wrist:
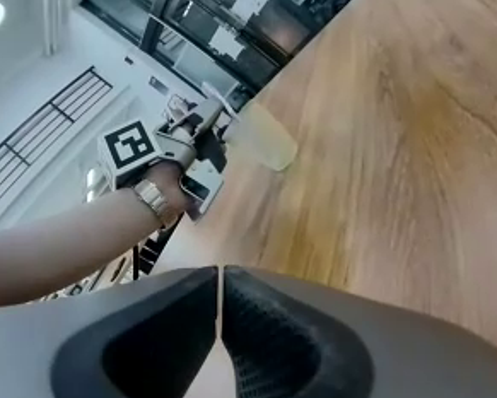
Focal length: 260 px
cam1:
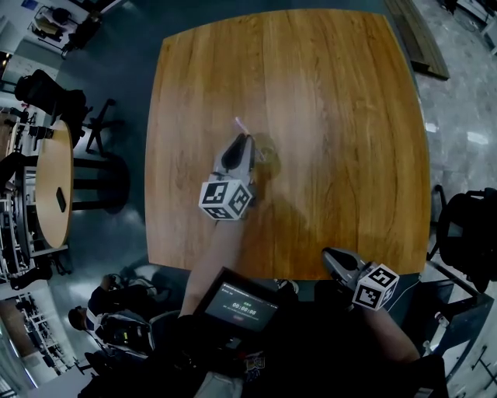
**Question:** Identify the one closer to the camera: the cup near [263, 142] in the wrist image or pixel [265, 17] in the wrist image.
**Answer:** the cup near [263, 142] in the wrist image

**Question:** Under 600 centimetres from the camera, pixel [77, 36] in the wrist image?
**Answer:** yes

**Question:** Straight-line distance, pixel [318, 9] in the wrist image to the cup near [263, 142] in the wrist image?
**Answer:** ~267 centimetres

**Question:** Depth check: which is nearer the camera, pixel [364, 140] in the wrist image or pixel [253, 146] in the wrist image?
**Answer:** pixel [364, 140] in the wrist image

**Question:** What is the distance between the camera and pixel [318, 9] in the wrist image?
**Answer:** ~214 centimetres

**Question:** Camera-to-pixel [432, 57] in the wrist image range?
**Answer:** ~17 centimetres

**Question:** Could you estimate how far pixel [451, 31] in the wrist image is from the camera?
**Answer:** ~16 centimetres

